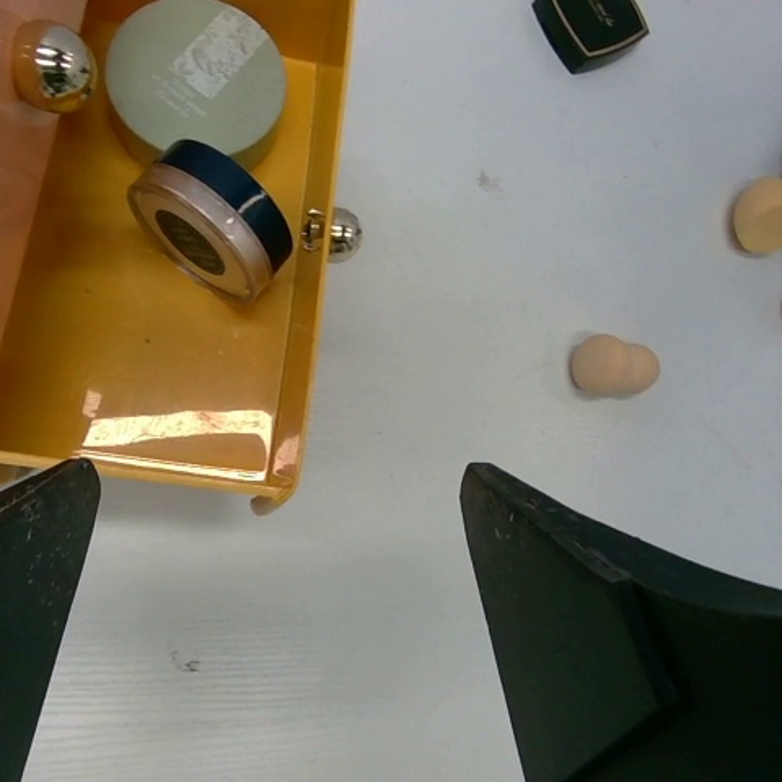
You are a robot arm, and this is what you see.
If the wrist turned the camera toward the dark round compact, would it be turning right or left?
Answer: left
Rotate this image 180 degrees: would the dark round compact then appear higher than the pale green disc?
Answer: yes
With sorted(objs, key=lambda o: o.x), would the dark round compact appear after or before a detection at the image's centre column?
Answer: before
